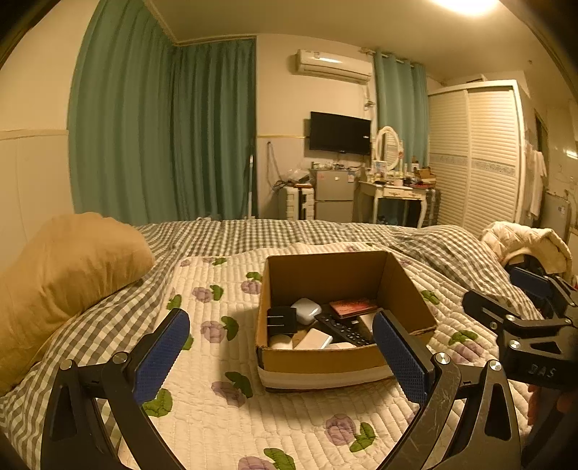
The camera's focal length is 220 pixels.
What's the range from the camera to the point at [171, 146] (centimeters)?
about 203.0 centimeters
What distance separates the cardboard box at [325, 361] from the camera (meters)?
about 0.208 meters
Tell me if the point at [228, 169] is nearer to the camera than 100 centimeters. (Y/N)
N
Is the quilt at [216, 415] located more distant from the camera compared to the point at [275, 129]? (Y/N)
N
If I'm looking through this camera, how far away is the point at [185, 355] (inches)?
about 9.9 inches
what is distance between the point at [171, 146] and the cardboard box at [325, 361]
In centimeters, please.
about 251.1 centimeters
